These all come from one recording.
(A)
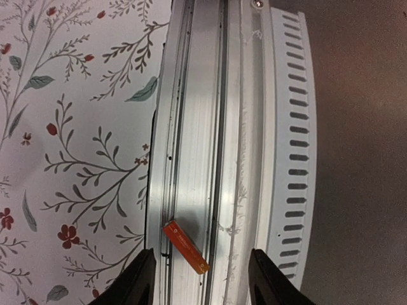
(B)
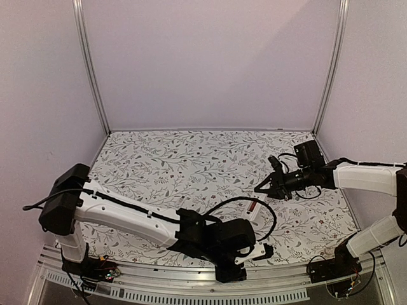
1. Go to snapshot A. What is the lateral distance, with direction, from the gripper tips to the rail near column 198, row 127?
3 mm to the left
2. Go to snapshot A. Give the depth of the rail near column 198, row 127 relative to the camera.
about 149 mm
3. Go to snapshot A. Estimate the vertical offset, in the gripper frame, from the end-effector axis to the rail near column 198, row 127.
38 mm up
